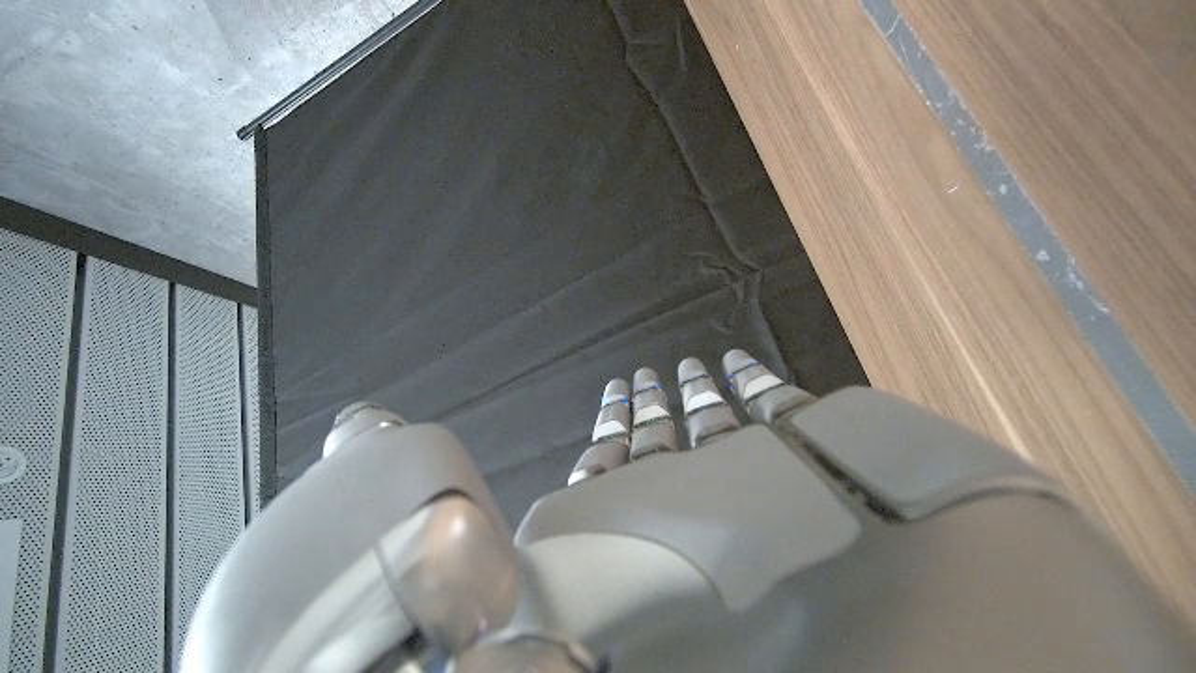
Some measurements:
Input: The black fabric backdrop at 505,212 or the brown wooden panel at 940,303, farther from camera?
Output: The black fabric backdrop.
